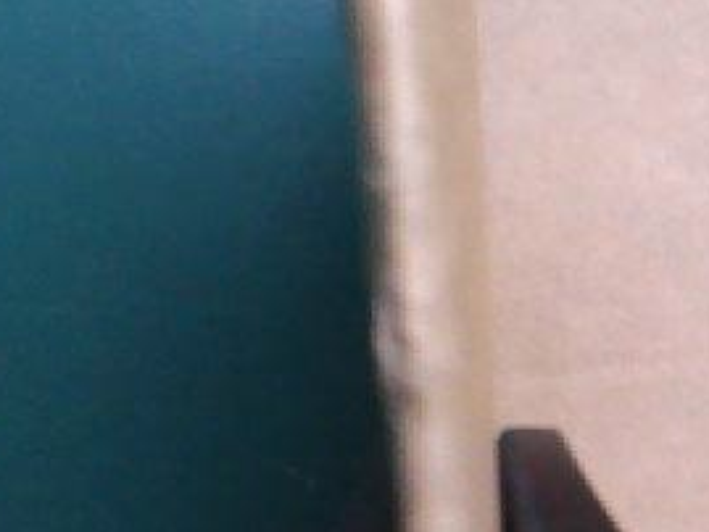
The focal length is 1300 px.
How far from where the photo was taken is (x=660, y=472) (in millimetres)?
213

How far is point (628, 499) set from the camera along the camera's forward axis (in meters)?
0.214

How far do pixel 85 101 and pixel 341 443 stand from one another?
0.230ft

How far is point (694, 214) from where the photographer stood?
0.205 metres

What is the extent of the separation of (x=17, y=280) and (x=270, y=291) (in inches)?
1.61

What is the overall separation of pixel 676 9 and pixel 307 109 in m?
0.061

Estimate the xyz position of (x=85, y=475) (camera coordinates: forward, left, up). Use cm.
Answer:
(22.4, 4.4, -3.4)

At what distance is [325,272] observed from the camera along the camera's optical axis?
21.6cm

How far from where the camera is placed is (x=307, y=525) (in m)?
0.224

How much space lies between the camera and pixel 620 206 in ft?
0.675

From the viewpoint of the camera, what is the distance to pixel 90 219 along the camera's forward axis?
216 millimetres

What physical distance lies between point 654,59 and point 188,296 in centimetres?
8.5

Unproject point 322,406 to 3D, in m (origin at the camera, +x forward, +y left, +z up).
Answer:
(0.220, 0.005, -0.023)

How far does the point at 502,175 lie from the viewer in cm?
20.5

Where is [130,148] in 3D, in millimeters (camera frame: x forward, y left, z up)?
(213, 36, 19)

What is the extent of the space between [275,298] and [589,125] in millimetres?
59

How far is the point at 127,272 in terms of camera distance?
21.7 cm
